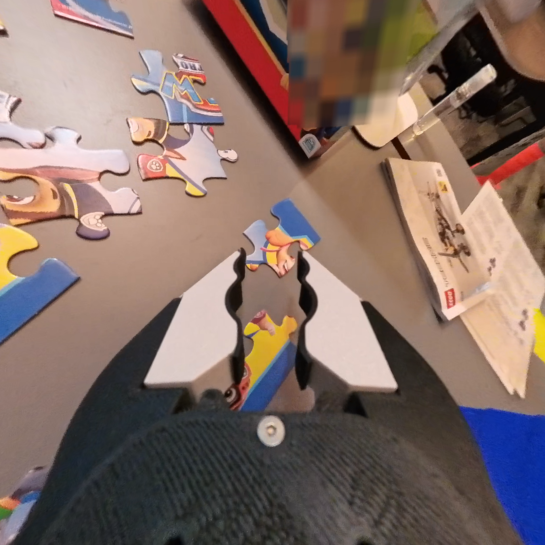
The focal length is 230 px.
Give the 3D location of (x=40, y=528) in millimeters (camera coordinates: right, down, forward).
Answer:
(-41, 45, 41)

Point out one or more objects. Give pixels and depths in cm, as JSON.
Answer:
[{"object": "open white booklet", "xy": [460, 244], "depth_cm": 29.4}]

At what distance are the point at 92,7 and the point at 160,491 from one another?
0.27 meters

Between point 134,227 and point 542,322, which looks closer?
point 134,227

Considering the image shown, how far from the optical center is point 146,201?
0.15 m

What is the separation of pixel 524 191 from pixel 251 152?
4.11 m

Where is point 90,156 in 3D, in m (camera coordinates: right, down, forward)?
(-0.109, -0.069, 0.136)

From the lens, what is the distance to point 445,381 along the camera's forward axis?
23.4cm

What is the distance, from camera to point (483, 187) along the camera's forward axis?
39.3 cm

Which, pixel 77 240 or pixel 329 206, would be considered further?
pixel 329 206

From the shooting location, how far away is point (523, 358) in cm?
31.7

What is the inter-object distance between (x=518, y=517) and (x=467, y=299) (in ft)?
0.69

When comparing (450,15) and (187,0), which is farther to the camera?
(187,0)

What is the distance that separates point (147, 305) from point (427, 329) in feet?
0.86

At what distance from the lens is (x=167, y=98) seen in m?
0.17

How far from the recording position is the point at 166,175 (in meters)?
0.15

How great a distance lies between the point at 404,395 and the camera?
6.1 centimetres

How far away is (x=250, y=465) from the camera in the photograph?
4.5cm
